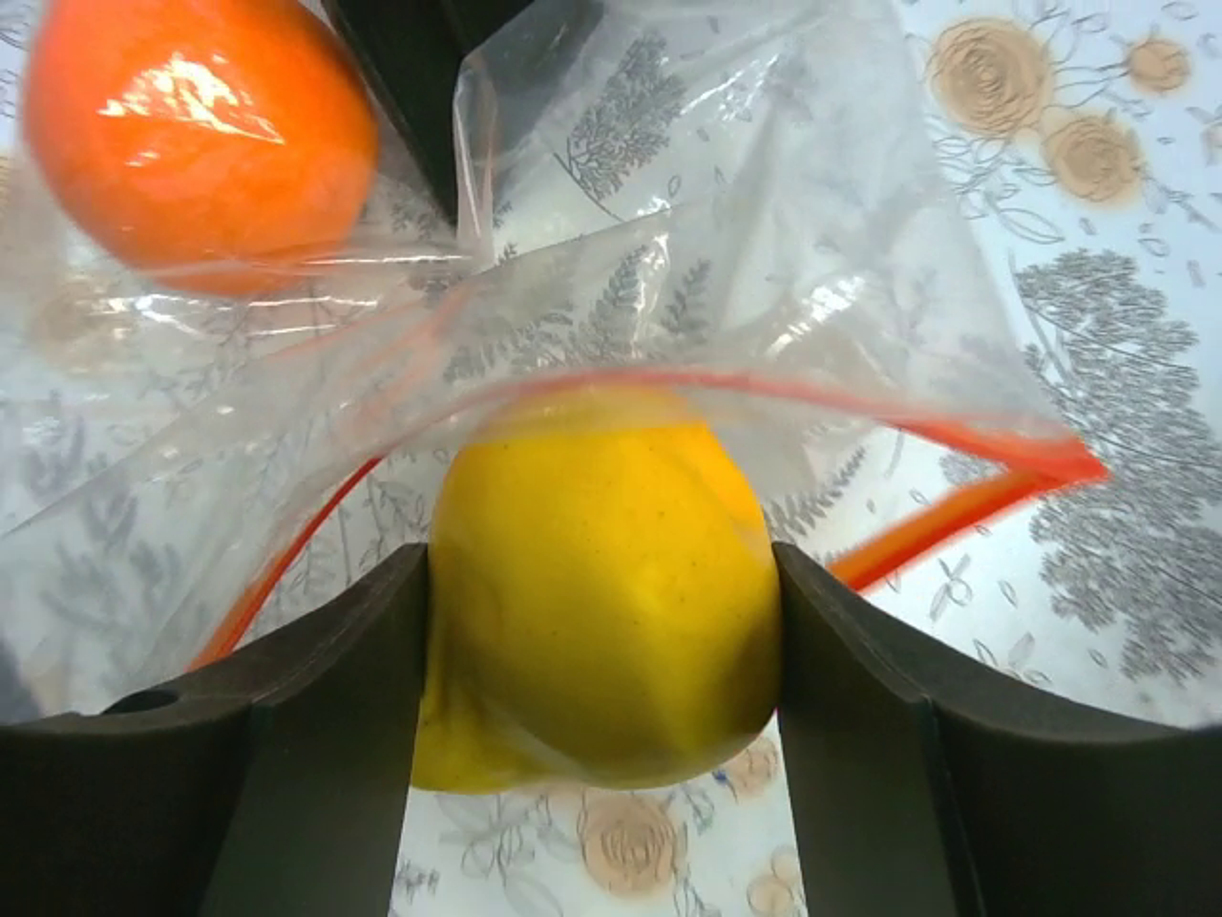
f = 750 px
Which one, the yellow pear located at <604, 639> or the orange ball located at <201, 132>, is not the leftmost of the two?
The yellow pear
Which direction, left or right, would a camera pan that heads away from the orange ball located at <201, 132>?
Right
If you convert top-origin pixel y to y-up coordinates using y' = height - y, which has the larger y', the orange ball located at <201, 132> or the yellow pear located at <604, 639>?
The orange ball
